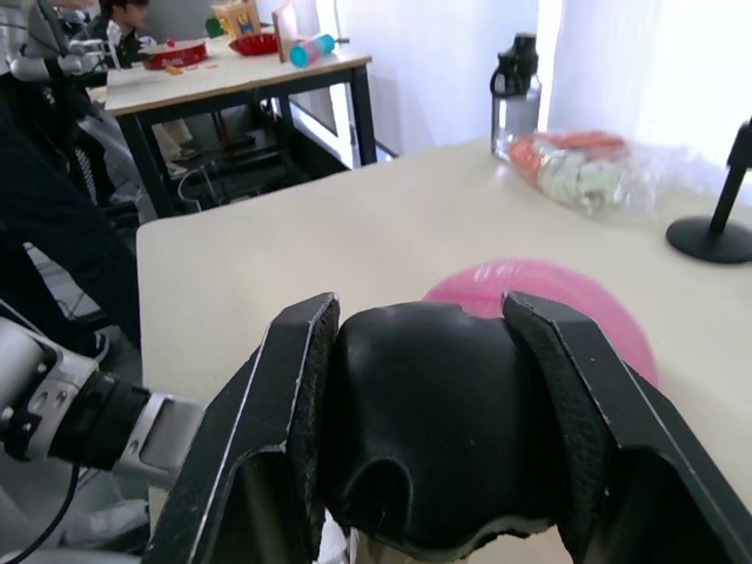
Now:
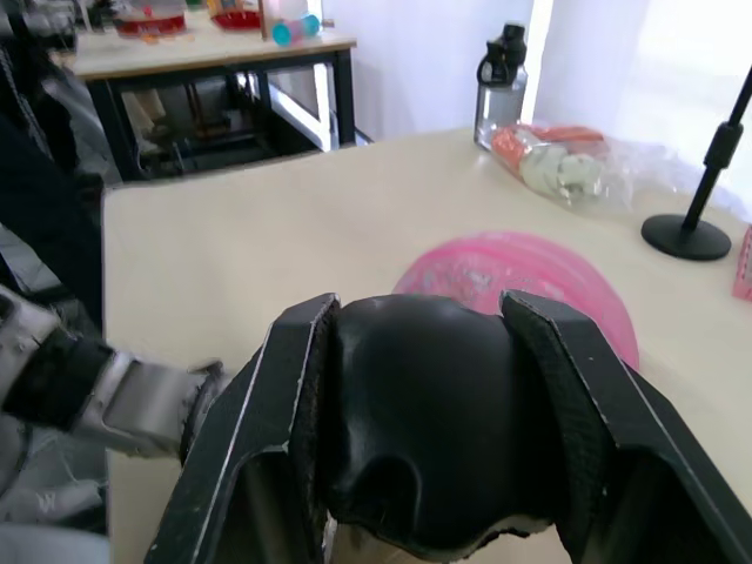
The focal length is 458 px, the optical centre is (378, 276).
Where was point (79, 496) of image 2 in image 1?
[128, 515]
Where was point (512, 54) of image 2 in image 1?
[524, 65]
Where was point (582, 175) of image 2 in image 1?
[601, 183]
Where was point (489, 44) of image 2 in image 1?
[500, 56]
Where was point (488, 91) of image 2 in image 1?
[502, 102]
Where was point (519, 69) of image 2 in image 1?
[533, 79]
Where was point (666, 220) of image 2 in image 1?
[692, 224]
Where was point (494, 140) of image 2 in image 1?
[511, 151]
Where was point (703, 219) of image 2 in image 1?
[730, 221]
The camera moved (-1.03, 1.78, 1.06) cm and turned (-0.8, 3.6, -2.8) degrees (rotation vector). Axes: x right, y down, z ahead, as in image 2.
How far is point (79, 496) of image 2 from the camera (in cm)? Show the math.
Match in image 1: (128, 515)
Lens distortion: small
Corrected for the turn = (128, 515) rotated by (0.8, -3.6, 2.8) degrees = (79, 502)
Parallax in y = 502 - 496 = 6 px, too small to triangulate
Depth ≈ 98.9 cm
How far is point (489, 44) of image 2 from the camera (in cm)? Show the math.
Match in image 1: (500, 56)
Lens distortion: small
Corrected for the turn = (500, 56) rotated by (0.8, -3.6, 2.8) degrees = (481, 57)
Parallax in y = 57 - 44 = 13 px
Pixels from centre = 57 - 276 = -219 px
Depth = (focal length * move down - pixels from centre * move ahead) / parallax = (458 * 1.78 - (-219) * 1.06) / 13 = (815.24 - (-232.14)) / 13 = 1047.38 / 13 = 80.6 cm
